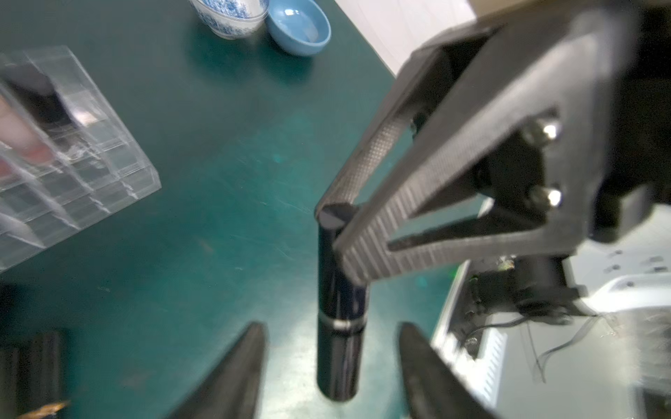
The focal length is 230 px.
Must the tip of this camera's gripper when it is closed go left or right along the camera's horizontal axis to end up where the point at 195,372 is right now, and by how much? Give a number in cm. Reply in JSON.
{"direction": "left", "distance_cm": 12.3}

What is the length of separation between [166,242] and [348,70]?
0.414 metres

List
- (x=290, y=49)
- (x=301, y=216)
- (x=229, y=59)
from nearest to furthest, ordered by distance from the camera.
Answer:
(x=301, y=216)
(x=229, y=59)
(x=290, y=49)

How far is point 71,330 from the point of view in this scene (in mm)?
184

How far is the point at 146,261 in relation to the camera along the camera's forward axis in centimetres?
22.0

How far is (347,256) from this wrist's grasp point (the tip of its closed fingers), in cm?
4.0

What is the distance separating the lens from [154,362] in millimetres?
202

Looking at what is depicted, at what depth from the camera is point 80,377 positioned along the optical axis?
0.179m

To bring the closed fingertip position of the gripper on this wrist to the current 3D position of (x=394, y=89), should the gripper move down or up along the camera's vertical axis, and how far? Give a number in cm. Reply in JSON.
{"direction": "up", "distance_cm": 9.8}

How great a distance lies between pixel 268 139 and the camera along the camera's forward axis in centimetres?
32.6

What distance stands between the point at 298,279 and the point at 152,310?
141 millimetres

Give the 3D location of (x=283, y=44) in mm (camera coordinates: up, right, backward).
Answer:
(232, -75, -366)

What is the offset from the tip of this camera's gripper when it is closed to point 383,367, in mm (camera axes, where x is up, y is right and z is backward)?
(-147, 67, -205)

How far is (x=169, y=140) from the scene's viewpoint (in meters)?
0.263

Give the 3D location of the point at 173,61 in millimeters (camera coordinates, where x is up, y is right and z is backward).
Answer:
(166, -198, -294)

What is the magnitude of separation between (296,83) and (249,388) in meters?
0.390

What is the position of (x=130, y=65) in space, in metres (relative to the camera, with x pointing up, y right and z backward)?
(0.148, -0.230, -0.268)

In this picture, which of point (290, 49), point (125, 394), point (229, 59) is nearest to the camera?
point (125, 394)

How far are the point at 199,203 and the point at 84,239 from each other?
93 millimetres

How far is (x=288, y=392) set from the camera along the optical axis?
243 millimetres

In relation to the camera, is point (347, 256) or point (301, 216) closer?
point (347, 256)

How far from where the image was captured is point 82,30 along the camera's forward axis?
255 mm

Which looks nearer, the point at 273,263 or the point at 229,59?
the point at 273,263

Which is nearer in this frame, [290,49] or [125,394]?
[125,394]

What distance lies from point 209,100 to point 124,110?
0.088 m

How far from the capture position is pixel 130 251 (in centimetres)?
21.7

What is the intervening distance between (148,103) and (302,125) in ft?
0.624
